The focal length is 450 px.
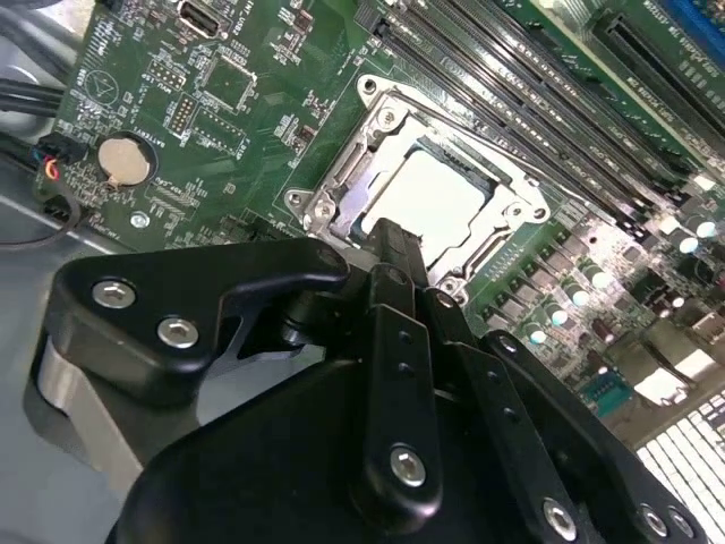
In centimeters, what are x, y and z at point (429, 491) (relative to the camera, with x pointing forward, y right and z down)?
(6.1, 0.9, 3.0)

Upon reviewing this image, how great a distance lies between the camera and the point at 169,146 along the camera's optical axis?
185mm

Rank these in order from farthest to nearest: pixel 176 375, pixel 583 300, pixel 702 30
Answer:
pixel 583 300, pixel 702 30, pixel 176 375

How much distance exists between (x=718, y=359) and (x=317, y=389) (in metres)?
0.23

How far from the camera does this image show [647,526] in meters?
0.07

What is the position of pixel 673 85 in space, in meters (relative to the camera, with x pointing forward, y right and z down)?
(0.174, 0.123, -0.072)

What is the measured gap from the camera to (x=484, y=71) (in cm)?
17.2

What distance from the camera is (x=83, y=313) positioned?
66 mm

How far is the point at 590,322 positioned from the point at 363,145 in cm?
15.5

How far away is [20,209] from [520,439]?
0.21 meters

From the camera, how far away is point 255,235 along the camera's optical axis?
19.5cm

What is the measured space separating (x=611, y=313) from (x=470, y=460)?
194 mm

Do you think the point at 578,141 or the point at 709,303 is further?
the point at 709,303

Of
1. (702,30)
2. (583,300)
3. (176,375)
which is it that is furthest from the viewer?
(583,300)

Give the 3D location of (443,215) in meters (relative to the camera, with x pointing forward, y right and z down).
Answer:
(0.196, 0.036, -0.024)

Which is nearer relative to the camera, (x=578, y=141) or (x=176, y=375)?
(x=176, y=375)

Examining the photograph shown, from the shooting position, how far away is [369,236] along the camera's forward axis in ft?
0.52

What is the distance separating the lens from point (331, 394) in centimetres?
7.8

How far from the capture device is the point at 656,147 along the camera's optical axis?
18.6 cm

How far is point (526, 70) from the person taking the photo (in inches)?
6.79

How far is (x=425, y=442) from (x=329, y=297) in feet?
0.16

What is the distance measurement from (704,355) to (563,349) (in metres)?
0.06

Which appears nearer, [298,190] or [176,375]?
[176,375]
